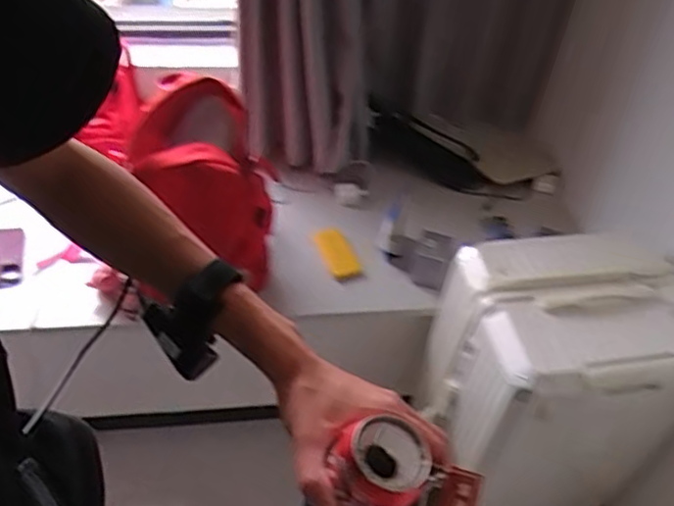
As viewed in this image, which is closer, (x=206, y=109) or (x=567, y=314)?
(x=567, y=314)

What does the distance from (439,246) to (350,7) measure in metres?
0.588

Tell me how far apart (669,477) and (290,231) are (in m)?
0.984

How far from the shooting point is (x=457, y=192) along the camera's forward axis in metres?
1.794

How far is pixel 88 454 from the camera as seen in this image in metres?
0.620

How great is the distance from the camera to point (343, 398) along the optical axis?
19.45 inches

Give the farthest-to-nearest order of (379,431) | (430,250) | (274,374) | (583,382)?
(430,250), (583,382), (274,374), (379,431)

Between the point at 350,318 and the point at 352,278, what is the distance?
3.95 inches

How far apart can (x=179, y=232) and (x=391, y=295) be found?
98.7cm

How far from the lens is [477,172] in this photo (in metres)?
1.801

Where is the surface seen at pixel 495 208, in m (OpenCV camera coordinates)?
(0.421, -0.119, 1.749)

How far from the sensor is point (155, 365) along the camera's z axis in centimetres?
160.9

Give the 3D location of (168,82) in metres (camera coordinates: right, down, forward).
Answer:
(-0.347, -0.349, 1.351)

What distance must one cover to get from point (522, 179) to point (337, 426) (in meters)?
1.422

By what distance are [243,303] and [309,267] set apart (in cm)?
104.5

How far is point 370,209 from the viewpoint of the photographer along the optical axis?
1.708 m

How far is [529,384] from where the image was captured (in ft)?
3.463

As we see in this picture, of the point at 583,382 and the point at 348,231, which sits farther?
the point at 348,231

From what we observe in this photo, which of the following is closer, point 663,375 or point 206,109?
point 663,375

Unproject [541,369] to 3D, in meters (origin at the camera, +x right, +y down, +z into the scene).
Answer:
(0.326, 0.185, 1.049)

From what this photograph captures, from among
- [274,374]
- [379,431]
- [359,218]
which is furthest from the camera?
[359,218]

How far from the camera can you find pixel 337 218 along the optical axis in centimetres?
168.7

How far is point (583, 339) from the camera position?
1.088m
